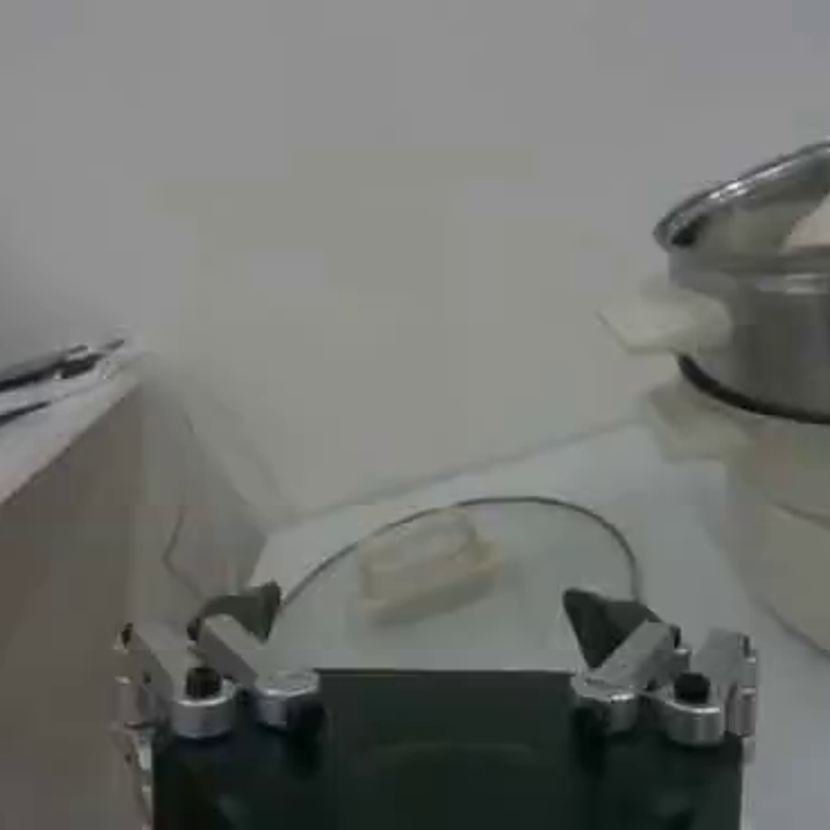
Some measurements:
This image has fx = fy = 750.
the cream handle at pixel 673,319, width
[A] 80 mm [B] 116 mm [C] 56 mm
C
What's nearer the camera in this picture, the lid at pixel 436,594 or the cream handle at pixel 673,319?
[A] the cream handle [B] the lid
A
